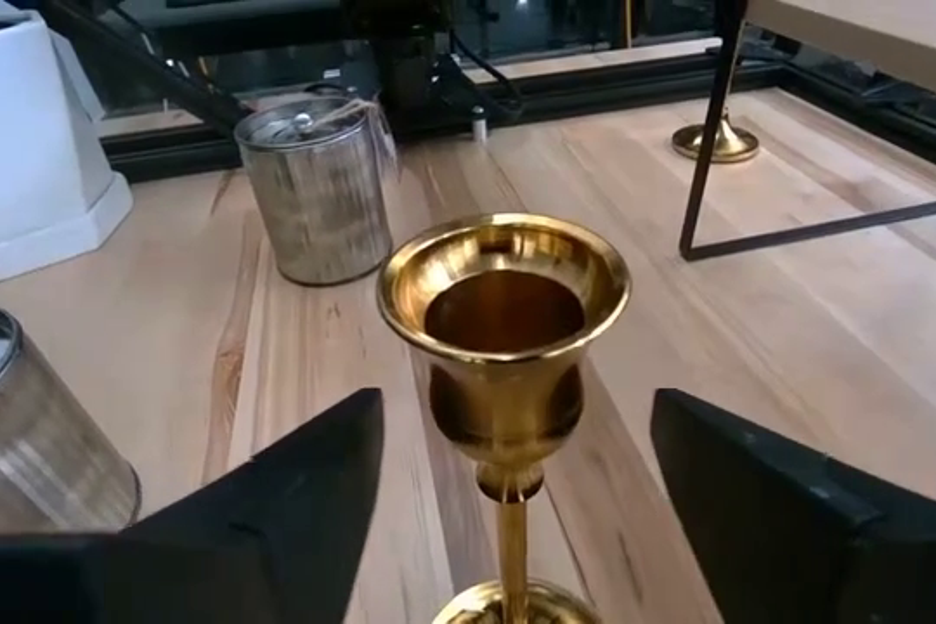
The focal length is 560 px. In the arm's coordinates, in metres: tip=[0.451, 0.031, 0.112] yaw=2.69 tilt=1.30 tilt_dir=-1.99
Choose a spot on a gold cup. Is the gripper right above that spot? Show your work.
Gold cup: at (505, 288)
Going straight down, the gripper lands at: (531, 409)
Offset right in the image ≈ -0.003 m
Offset up in the image ≈ -0.004 m
Image right, in the arm's axes = (cos(yaw), sin(yaw)) = (cos(2.69), sin(2.69)) = (-0.900, 0.436)
Image up, in the arm's axes = (-sin(yaw), cos(yaw)) = (-0.436, -0.900)
Move = offset right * image right + offset up * image up = -0.003 * (-0.900, 0.436) + (-0.004) * (-0.436, -0.900) = (0.004, 0.002) m
Target = tip + move = (0.451, 0.031) + (0.004, 0.002) = (0.455, 0.033) m
Distance to move = sqrt(0.004^2 + 0.002^2) = 0.004 m
Lined up (within 0.02 m)? 0.004 < 0.02, so yes
